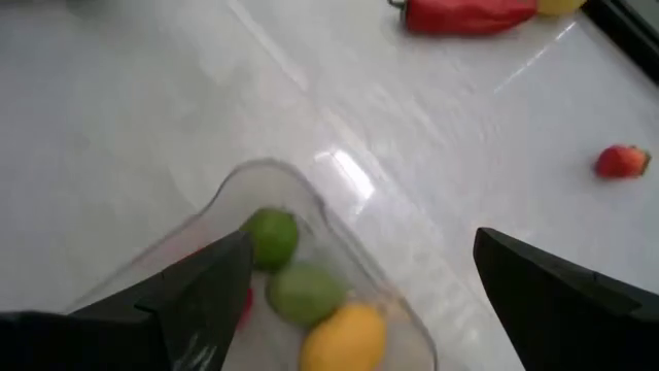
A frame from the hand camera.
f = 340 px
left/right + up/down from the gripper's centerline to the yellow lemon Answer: left: 0.3 centimetres; down: 12.3 centimetres
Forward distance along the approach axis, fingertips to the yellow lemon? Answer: 8.5 centimetres
